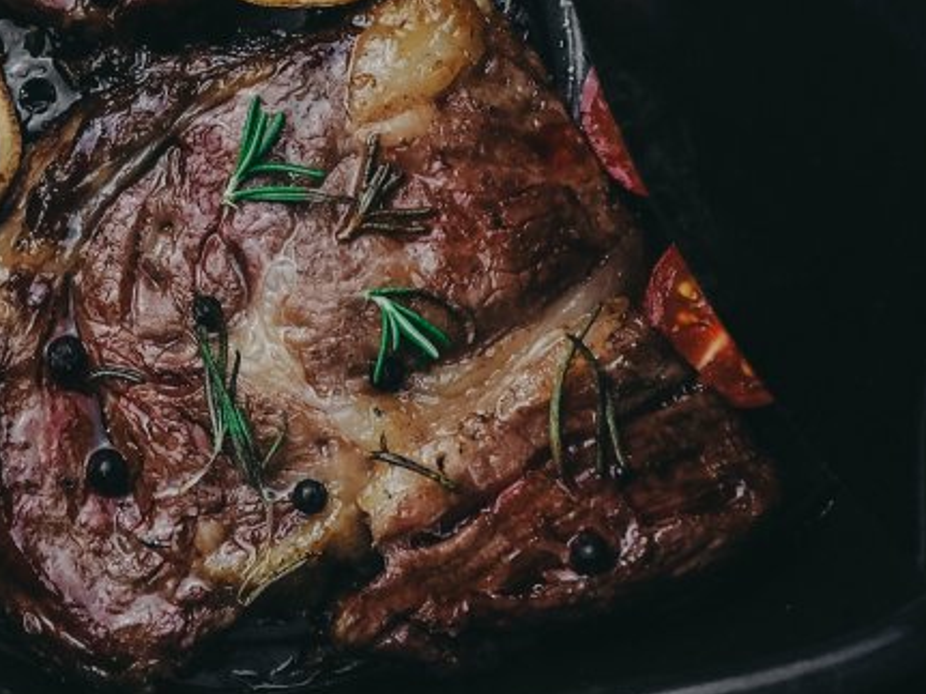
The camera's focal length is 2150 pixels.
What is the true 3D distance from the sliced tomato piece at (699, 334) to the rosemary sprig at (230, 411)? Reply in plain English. The distance is about 3.6 in.
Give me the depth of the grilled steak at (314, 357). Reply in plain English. Looks like 15.8 in.
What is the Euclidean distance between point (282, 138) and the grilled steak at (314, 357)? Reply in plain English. approx 1.7 in
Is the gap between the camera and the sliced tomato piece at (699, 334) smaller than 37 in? yes
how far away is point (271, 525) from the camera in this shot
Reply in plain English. I'd estimate 15.9 in.
